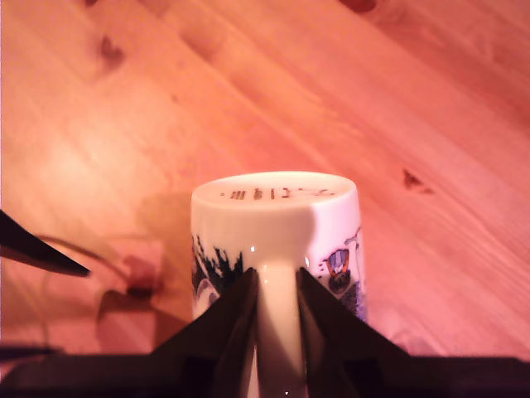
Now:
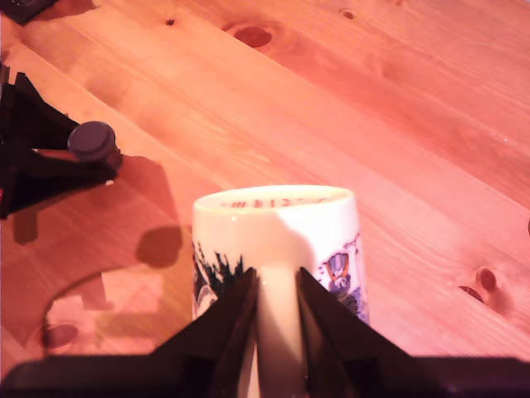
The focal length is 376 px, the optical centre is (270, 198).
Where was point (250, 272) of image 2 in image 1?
moved
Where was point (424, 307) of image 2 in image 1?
[514, 308]
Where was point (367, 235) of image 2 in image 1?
[462, 228]
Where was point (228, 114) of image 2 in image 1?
[324, 81]
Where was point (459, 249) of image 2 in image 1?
out of view
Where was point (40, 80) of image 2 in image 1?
[133, 24]
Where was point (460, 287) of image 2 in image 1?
out of view
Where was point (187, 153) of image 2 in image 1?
[279, 118]
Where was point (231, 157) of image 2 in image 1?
[324, 128]
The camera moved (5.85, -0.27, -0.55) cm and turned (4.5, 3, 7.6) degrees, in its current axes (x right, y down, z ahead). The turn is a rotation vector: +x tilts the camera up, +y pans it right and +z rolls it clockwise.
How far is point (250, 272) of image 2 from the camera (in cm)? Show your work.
Match in image 1: it moved, so can't triangulate
Depth ≈ 12.5 cm
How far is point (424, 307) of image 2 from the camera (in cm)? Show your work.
Match in image 1: (514, 308)
Lens distortion: small
Without the rotation = (514, 308) rotated by (-4.5, -3, -7.6) degrees = (506, 305)
Parallax in x = 506 − 424 = 82 px
Pixels from centre = 506 − 270 = 236 px
Depth = (focal length × move right − pixels from centre × move ahead) ÷ parallax = (376 × 5.85 − 236 × (-0.55)) ÷ 82 = (2199.6 − (-129.8)) ÷ 82 = 2329.4 ÷ 82 = 28.4 cm
